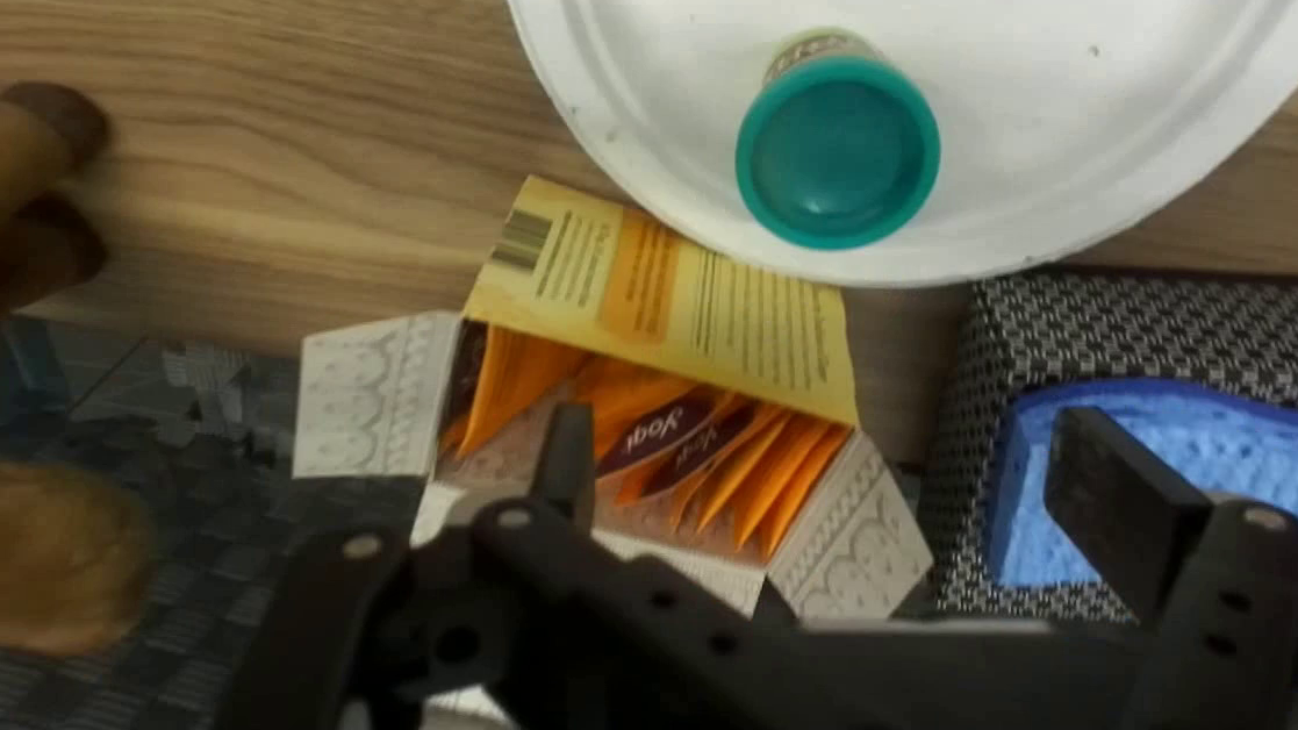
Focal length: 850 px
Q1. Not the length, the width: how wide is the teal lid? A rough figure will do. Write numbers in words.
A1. forty-nine millimetres

